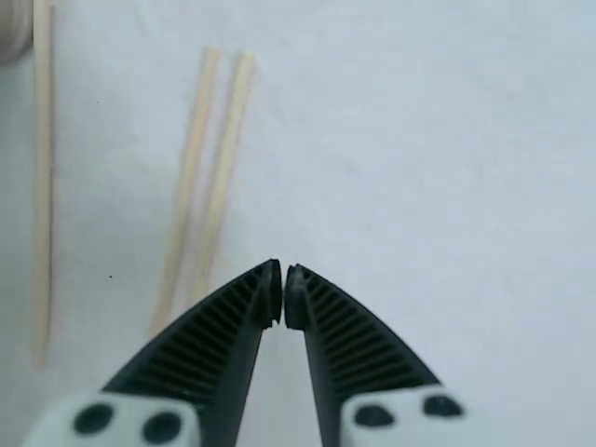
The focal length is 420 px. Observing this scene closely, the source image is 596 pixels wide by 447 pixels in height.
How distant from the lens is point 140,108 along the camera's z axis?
0.168 meters

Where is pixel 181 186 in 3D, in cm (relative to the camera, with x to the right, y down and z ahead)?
(-5.2, -1.5, 17.3)

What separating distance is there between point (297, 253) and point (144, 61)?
97mm

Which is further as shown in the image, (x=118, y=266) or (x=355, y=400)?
(x=118, y=266)

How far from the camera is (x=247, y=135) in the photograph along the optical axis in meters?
0.168

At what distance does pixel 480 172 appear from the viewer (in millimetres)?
166

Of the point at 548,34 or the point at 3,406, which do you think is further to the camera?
the point at 3,406

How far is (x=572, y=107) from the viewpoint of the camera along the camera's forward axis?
160 millimetres

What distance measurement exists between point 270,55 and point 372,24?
0.131ft

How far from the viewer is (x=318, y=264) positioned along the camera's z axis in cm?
17.6

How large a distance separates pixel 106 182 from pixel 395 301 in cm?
13.0

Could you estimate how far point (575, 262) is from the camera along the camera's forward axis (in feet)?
0.559

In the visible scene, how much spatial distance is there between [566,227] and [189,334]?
0.494 ft

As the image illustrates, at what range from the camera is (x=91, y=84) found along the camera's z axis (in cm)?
16.7

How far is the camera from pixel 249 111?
0.166 m

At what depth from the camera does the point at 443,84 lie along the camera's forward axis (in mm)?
161

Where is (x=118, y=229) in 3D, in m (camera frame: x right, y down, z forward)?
(-0.080, 0.002, 0.178)

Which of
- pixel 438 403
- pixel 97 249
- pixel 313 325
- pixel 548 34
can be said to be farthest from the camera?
pixel 97 249

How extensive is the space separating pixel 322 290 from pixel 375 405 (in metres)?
0.042

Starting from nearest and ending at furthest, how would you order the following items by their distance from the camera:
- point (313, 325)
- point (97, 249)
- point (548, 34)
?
point (313, 325)
point (548, 34)
point (97, 249)

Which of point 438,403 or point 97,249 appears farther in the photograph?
point 97,249

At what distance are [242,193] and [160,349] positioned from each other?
9.1 centimetres

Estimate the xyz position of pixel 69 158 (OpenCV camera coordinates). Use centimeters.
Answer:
(-9.8, -2.7, 17.3)
